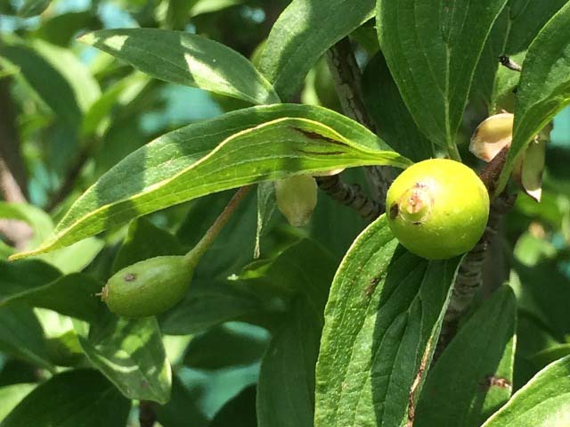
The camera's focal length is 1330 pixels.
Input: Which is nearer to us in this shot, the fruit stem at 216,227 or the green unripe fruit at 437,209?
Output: green unripe fruit
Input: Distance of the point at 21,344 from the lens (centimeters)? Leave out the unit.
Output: 22.6
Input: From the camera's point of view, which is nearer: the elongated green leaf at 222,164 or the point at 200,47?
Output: elongated green leaf at 222,164
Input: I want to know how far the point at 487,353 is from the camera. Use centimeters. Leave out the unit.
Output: 18.7
